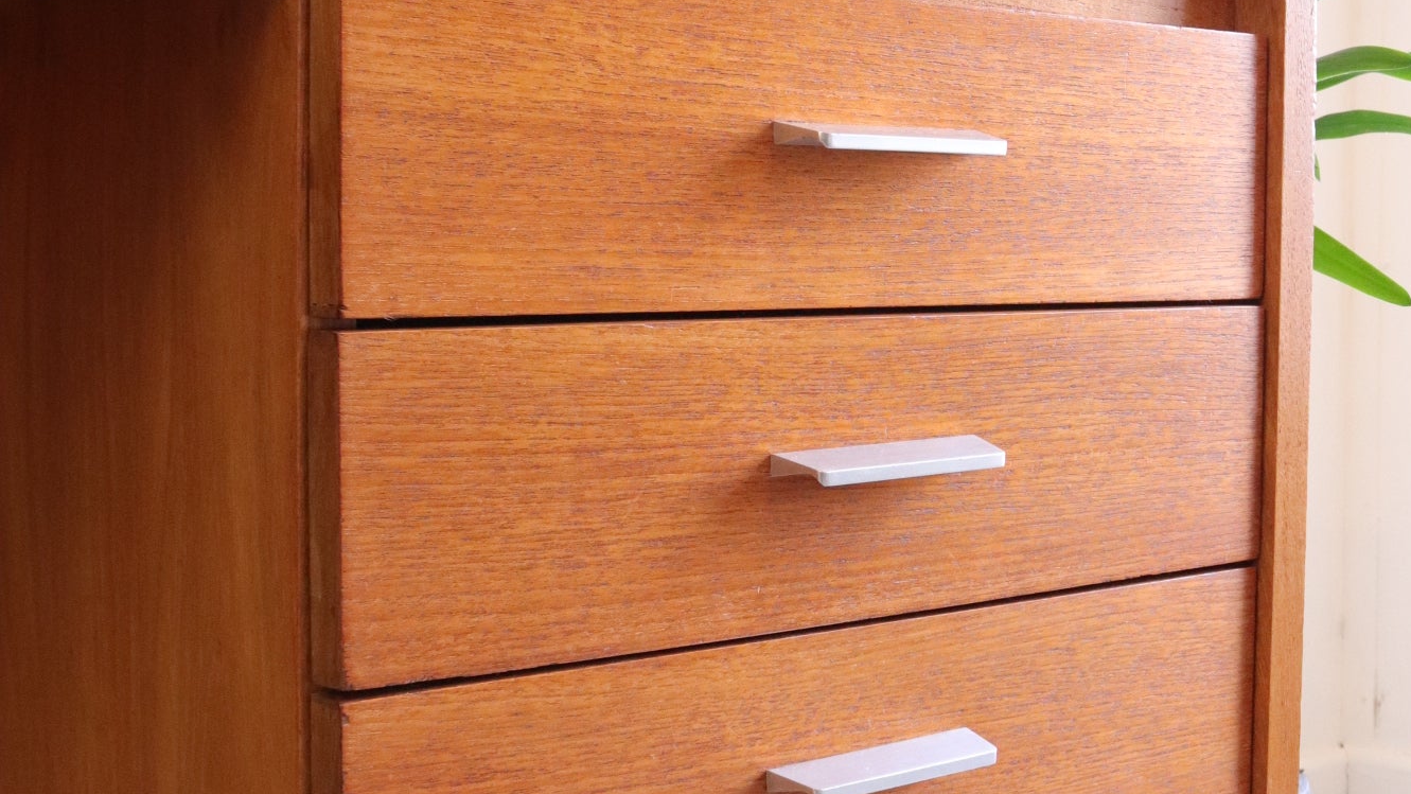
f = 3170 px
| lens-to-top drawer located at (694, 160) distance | 47 inches |
